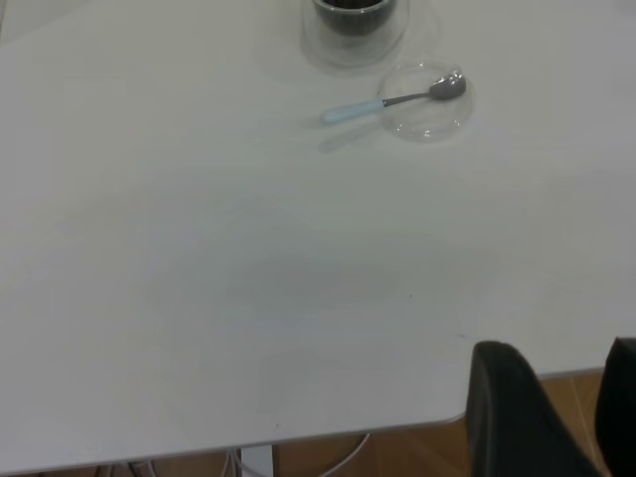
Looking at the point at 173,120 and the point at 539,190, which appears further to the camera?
the point at 173,120

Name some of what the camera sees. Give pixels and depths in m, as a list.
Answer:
- spoon (387, 103): 0.562 m

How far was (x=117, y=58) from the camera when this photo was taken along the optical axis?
0.615 meters

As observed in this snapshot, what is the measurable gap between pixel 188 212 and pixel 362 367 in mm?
204

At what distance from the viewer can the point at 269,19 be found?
62.0 centimetres

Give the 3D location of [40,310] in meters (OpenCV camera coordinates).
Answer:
(-0.233, 0.054, 0.503)

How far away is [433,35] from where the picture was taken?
1.942 ft

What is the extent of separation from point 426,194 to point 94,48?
371 mm

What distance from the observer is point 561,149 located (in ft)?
1.725

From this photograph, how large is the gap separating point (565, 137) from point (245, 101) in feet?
0.952

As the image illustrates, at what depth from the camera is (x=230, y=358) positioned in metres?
0.471

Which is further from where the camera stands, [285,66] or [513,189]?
[285,66]

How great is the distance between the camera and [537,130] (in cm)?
53.6

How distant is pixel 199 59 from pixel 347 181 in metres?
0.206

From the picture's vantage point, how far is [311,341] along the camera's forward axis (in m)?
0.471

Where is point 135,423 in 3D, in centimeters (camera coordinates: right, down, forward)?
(-14.1, 13.3, 45.6)

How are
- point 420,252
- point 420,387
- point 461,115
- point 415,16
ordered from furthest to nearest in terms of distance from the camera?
1. point 415,16
2. point 461,115
3. point 420,252
4. point 420,387

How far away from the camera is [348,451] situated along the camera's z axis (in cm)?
125.0
